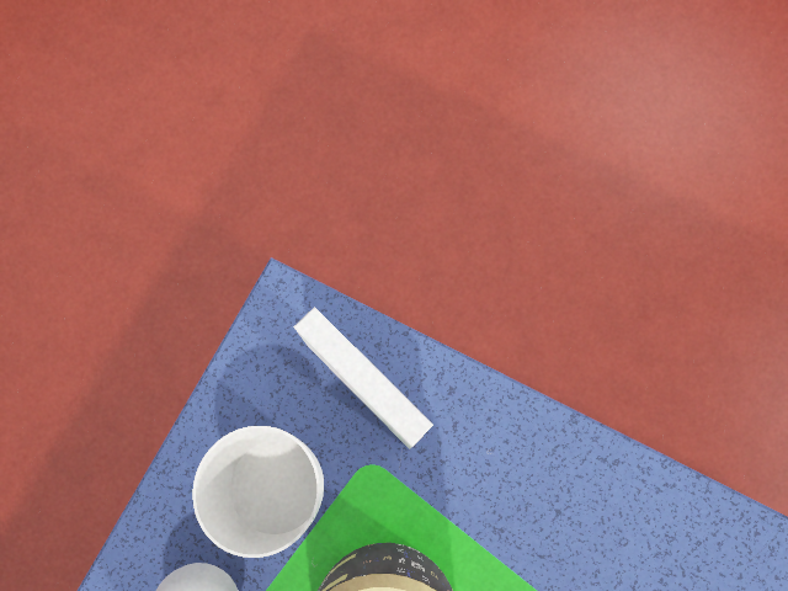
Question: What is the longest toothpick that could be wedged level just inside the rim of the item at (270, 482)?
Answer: 5.5 centimetres

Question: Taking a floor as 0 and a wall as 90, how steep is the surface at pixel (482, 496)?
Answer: 0°

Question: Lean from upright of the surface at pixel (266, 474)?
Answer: 90°

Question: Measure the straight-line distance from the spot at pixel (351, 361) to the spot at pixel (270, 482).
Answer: 9.2 centimetres

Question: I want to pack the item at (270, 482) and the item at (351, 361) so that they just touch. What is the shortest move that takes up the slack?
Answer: 3.5 centimetres

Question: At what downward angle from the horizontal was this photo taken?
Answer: 76°

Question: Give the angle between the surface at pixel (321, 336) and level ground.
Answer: 0°

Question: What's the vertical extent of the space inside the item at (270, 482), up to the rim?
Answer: 5.3 centimetres

